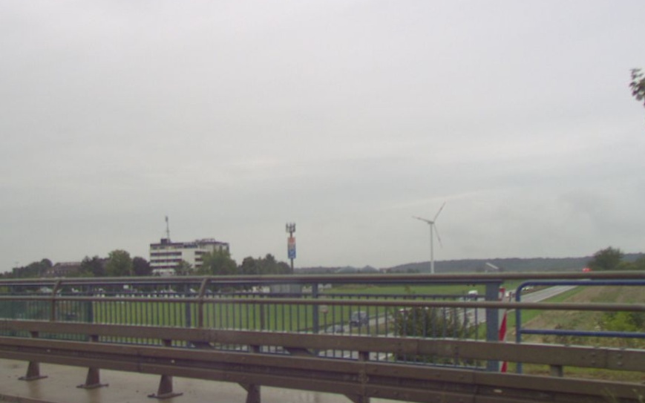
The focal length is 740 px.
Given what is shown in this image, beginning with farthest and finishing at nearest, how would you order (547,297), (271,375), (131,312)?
(131,312), (271,375), (547,297)

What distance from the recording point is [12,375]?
32.9 ft

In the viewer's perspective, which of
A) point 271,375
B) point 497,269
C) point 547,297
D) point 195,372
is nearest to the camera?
point 547,297

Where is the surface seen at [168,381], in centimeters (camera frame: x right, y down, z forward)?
(-199, 226, 926)

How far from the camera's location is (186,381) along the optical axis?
9113mm

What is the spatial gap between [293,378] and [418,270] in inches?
60.5

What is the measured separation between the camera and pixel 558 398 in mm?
5769

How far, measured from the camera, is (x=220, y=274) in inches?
324

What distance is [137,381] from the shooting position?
30.5 feet

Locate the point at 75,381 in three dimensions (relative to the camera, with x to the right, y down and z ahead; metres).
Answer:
(-3.28, 2.32, 9.33)

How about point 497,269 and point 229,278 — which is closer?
point 497,269

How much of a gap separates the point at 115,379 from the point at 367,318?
346 centimetres

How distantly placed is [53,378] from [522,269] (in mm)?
6565

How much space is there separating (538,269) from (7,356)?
7.12 meters

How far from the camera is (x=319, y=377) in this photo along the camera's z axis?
22.5ft

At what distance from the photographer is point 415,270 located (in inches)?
274

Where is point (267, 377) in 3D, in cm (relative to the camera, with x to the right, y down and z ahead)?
(-55, 168, 717)

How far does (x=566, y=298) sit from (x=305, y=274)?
254cm

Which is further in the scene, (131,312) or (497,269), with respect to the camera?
(131,312)

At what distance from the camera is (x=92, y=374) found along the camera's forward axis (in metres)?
10.1

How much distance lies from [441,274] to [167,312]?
639 cm

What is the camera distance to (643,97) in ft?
45.6

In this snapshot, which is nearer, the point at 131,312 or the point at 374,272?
the point at 374,272
